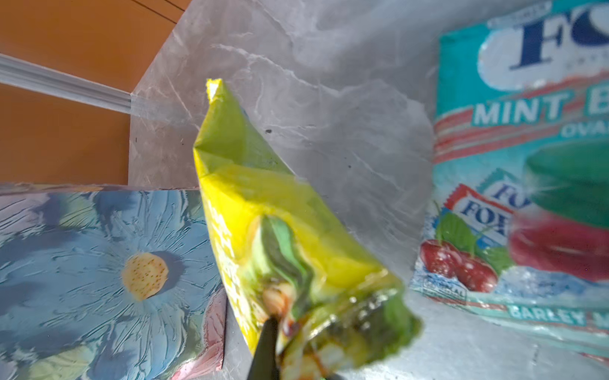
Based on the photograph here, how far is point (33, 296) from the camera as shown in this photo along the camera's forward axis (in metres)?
0.14

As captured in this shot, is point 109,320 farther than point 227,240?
Yes

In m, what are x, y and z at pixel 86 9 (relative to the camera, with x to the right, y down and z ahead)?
(-0.404, -0.313, 0.423)

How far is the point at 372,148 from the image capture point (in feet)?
0.64

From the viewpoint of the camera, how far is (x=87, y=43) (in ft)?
1.62

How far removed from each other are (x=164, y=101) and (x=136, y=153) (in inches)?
7.79

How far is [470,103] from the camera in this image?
0.14 meters

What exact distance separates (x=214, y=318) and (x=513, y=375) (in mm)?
249

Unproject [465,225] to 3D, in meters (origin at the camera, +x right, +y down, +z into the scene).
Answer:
(0.078, 0.016, 0.132)

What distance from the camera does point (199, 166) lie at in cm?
10.3

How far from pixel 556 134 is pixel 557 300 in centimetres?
6.1

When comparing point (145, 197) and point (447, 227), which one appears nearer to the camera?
point (447, 227)

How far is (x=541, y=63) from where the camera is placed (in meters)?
0.12

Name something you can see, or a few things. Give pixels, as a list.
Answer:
- yellow-green packet (277, 211)

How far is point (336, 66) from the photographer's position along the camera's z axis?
0.726 ft

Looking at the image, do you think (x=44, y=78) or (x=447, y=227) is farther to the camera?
(x=44, y=78)

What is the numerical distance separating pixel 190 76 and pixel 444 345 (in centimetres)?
47.2

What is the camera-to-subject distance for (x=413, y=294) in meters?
0.17
